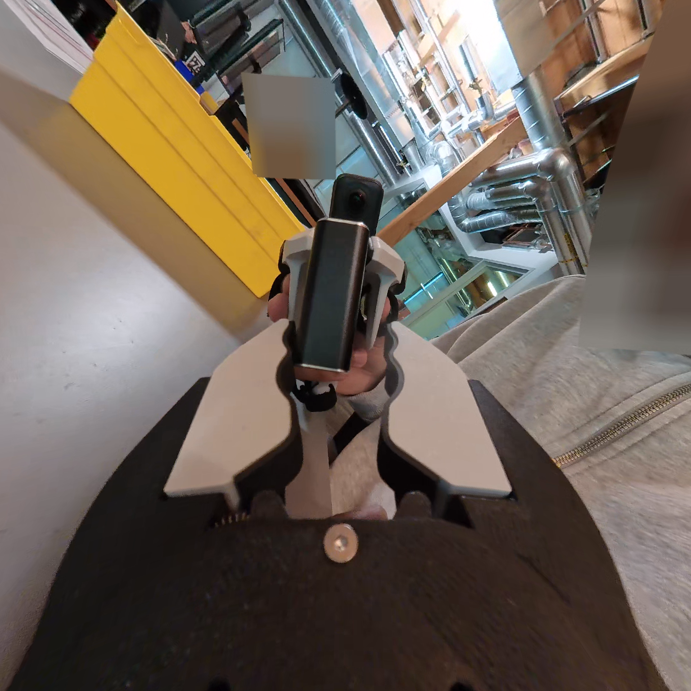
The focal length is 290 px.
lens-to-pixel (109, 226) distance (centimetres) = 22
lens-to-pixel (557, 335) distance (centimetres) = 27
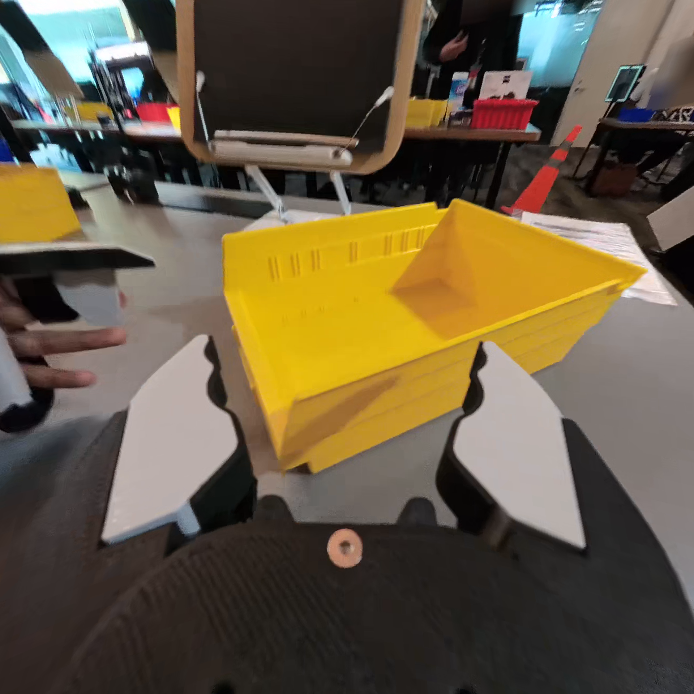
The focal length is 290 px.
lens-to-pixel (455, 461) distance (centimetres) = 7
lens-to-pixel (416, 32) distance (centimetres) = 34
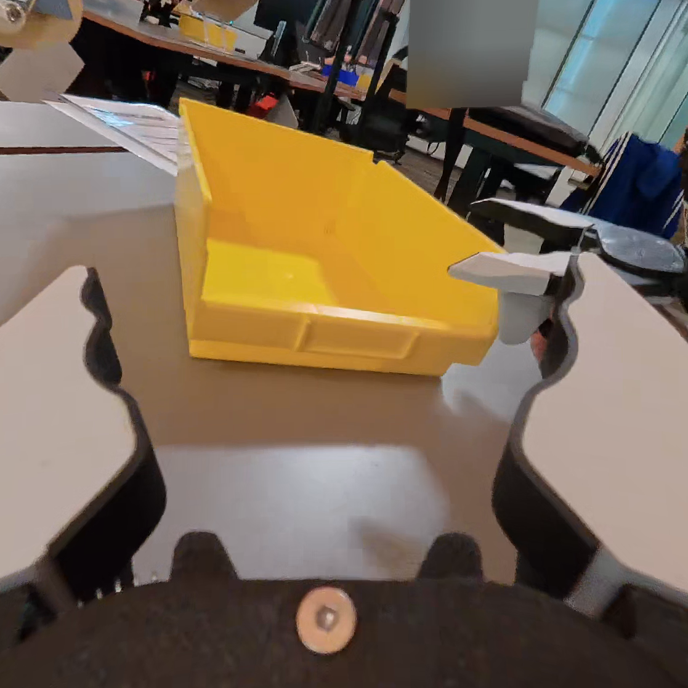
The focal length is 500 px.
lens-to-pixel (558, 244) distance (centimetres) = 37
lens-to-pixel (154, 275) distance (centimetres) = 36
